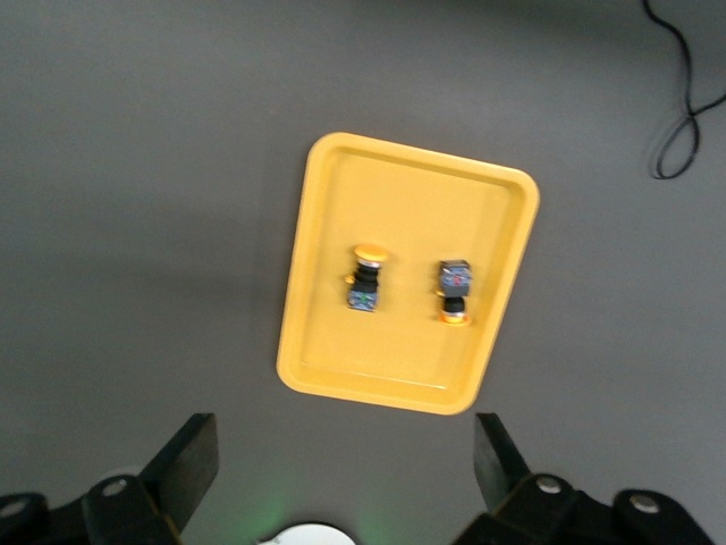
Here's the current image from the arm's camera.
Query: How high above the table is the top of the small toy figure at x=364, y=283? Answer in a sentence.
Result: Its top is 0.035 m up.
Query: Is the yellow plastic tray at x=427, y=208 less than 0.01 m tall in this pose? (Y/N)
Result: N
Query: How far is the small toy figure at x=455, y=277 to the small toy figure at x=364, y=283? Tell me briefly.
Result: Around 0.109 m, point to point.
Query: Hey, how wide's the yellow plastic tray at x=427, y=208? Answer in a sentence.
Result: My estimate is 0.266 m.
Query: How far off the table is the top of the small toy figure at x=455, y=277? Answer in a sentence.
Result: Its top is 0.033 m up.
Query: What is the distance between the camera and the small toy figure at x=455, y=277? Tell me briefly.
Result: About 0.529 m.
